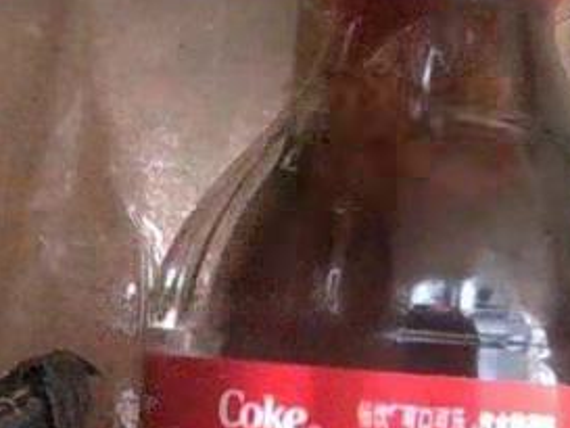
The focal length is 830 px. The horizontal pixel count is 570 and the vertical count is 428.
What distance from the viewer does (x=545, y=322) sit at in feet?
0.229

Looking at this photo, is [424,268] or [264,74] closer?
[424,268]

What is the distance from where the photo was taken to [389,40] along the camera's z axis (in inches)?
3.39

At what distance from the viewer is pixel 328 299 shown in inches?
2.86

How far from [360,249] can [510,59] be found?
0.026 m

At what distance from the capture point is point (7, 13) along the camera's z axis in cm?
12.2

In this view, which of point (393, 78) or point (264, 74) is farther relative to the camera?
point (264, 74)

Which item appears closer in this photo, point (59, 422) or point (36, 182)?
point (59, 422)

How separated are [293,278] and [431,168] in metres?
0.016

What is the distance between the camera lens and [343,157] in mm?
82

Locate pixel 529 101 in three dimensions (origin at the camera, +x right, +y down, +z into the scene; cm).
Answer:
(2.4, -1.1, 8.3)

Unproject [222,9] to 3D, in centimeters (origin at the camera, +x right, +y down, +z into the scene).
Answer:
(-0.9, -2.9, 12.2)

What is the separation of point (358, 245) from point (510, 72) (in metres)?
0.025

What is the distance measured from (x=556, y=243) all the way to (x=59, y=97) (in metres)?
0.077

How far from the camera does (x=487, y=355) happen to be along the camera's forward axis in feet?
0.221

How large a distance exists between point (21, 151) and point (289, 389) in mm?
68

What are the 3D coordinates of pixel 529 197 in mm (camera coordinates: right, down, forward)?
(23, -1, 77)

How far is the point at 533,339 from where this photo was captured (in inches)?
2.70

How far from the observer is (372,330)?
2.73 inches

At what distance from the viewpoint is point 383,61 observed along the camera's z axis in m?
0.085

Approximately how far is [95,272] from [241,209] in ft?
0.112
